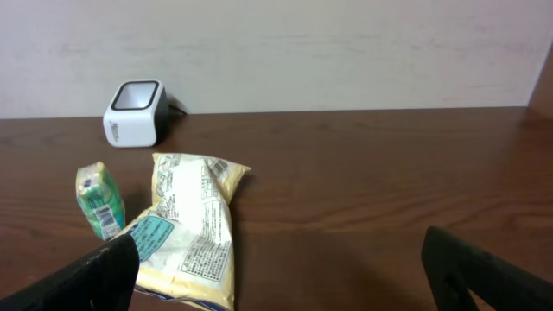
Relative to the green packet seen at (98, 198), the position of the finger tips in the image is lower.
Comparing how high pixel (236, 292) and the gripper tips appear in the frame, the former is lower.
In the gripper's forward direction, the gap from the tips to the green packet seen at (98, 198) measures 6.6 inches.
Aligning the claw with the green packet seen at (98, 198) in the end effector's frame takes 7.1 inches left and 3.5 inches down.
